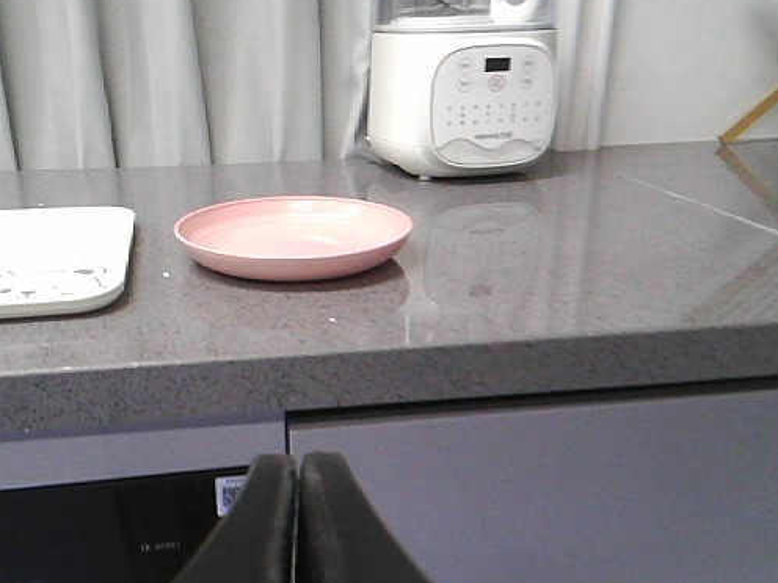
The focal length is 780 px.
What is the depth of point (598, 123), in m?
1.10
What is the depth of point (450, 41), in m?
0.84
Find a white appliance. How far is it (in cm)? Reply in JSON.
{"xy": [461, 66], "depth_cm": 84.7}
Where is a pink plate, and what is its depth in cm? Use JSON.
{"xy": [290, 238], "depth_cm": 68.1}
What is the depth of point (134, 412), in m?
0.47
